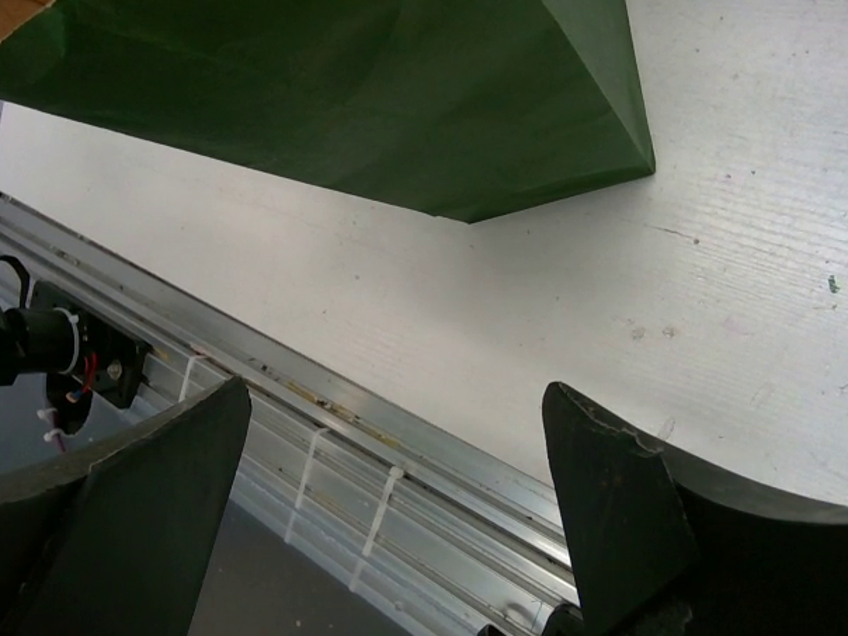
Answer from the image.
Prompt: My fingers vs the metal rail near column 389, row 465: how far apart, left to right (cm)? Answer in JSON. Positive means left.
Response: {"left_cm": 1.3}

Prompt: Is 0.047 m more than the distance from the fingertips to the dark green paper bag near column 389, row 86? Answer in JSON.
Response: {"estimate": false}

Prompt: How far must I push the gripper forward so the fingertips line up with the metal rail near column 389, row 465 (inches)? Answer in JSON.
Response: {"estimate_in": 3.4}

